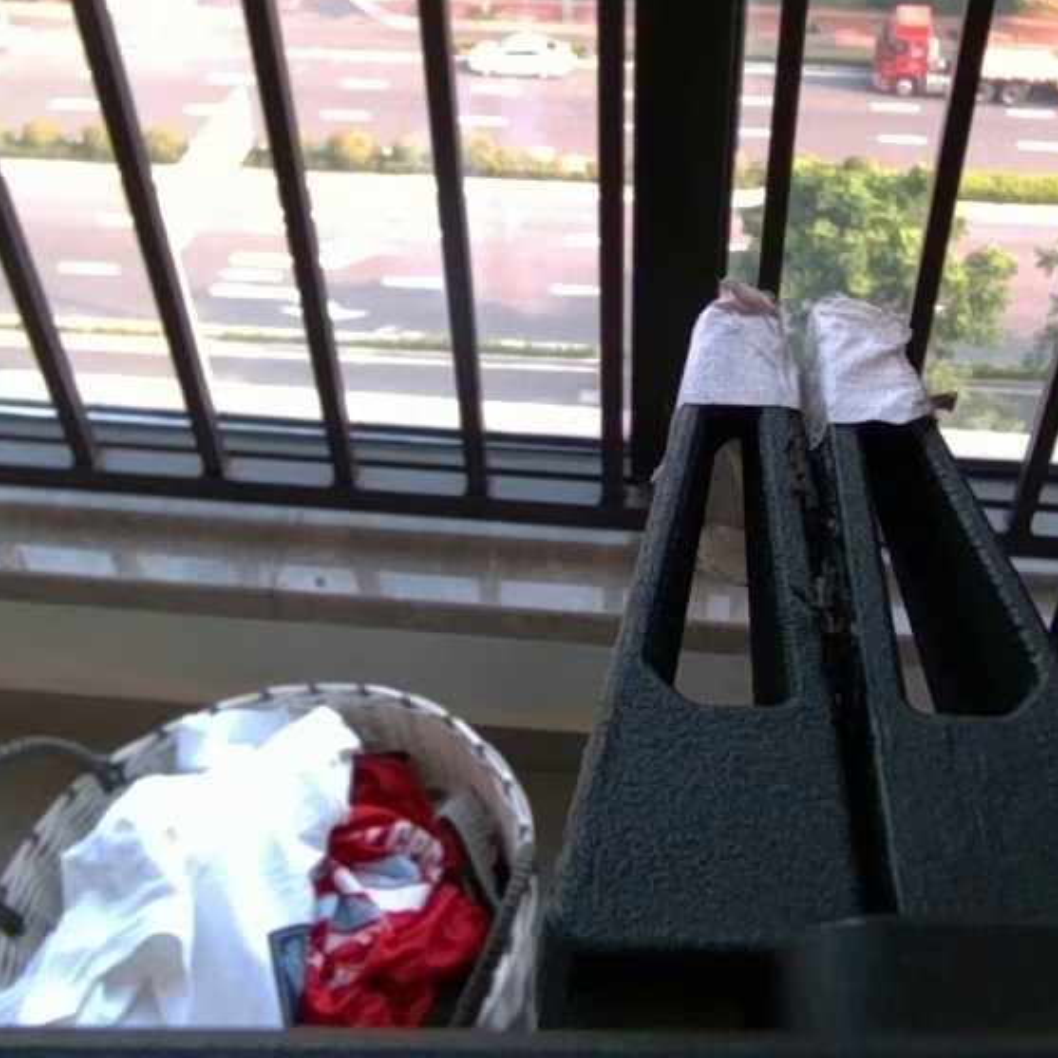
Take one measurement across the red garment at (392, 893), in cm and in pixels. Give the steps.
Actual span ≈ 7.6 cm
Opposite edges: (317, 885), (473, 903)
Span in pixels = √((473 - 317)² + (903 - 885)²) = 157 px
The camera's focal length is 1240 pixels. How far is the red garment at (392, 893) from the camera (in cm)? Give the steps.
Distance from the camera = focal length · actual span / span in pixels = 1240 · 7.6 / 157 = 60.0 cm
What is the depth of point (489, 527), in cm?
124.0
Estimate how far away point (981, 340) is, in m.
1.20
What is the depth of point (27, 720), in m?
1.36
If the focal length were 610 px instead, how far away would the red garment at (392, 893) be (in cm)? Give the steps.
Distance from the camera = focal length · actual span / span in pixels = 610 · 7.6 / 157 = 29.5 cm
